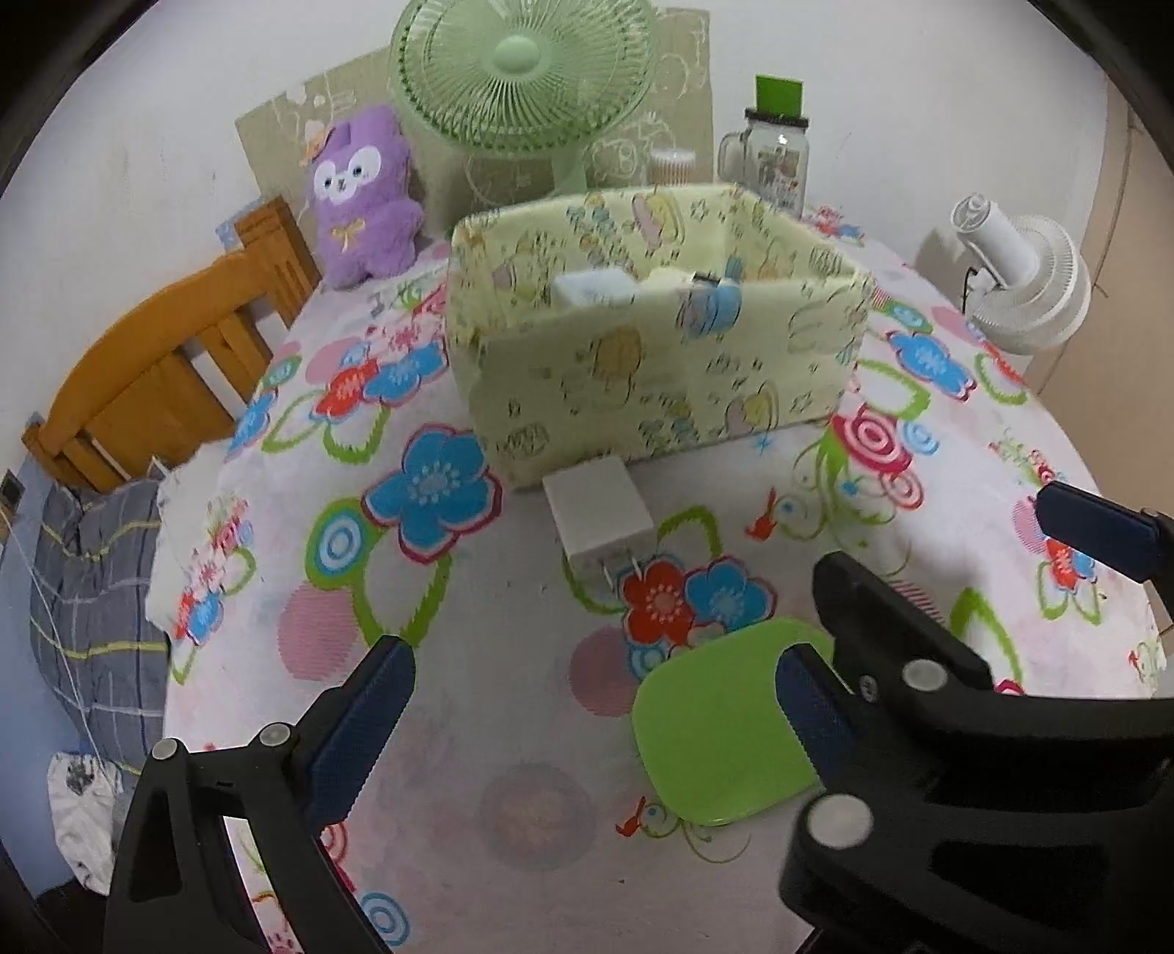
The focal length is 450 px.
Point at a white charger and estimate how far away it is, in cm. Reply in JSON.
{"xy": [600, 518], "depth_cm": 19.3}
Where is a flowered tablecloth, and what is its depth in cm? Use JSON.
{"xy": [470, 646], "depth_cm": 19.1}
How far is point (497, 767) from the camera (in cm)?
16.1
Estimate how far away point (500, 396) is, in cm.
17.2
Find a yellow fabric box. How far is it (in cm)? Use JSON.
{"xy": [661, 353], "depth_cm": 17.0}
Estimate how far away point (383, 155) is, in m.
0.33
